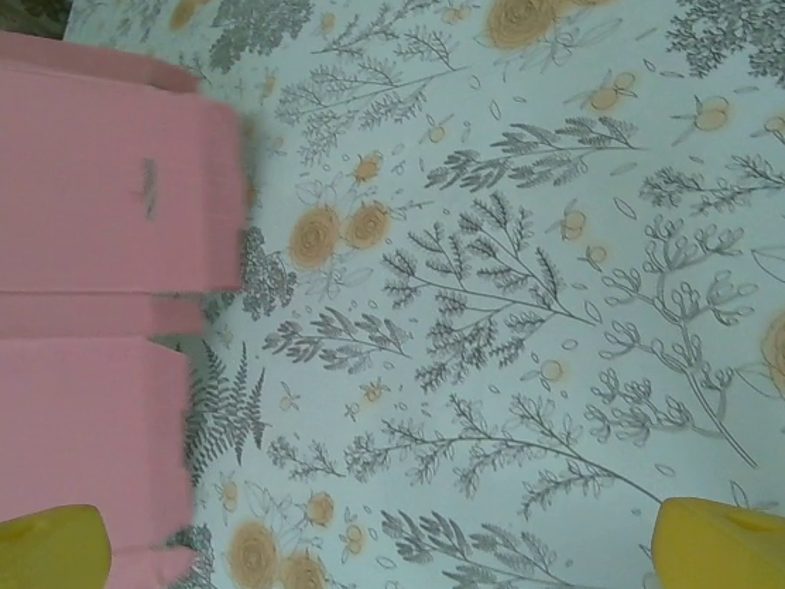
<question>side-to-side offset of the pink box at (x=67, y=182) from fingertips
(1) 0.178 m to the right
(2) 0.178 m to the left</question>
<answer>2</answer>
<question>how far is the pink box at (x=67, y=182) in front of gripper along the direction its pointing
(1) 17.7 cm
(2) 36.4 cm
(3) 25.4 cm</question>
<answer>3</answer>
